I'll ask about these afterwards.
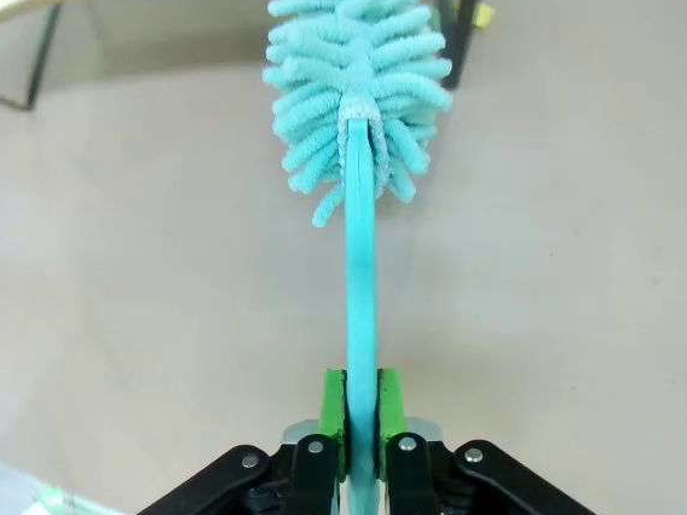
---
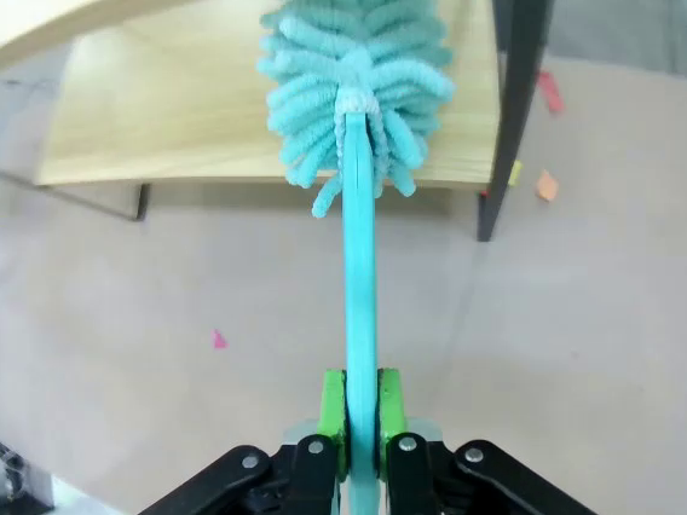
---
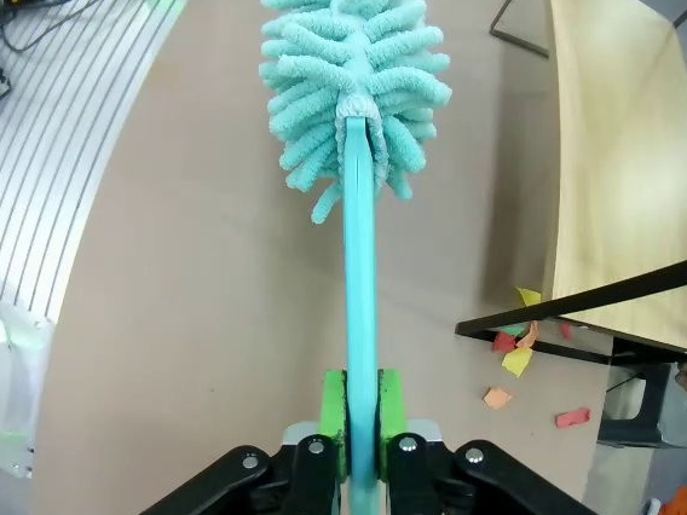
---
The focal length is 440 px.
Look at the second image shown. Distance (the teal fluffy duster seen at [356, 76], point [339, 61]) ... 1 centimetre.
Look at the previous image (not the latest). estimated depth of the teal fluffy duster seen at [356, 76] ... 14 centimetres.
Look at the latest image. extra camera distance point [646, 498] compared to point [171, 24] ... 58 centimetres.
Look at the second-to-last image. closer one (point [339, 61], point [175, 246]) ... Point [339, 61].
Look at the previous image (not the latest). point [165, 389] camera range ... 46 centimetres.
